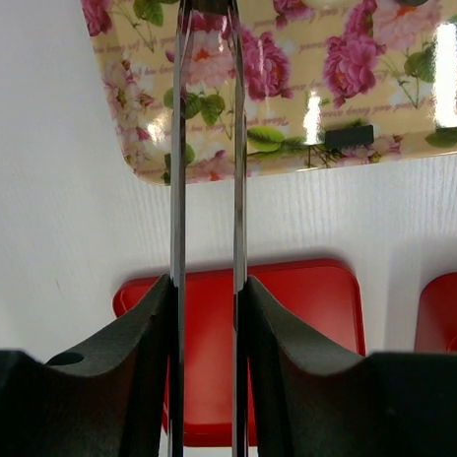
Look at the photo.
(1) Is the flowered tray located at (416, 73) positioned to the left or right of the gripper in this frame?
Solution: right
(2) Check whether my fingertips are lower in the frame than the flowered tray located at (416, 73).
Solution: yes
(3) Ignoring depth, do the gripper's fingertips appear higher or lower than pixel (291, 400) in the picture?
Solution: higher
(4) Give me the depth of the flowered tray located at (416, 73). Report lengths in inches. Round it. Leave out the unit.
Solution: 8
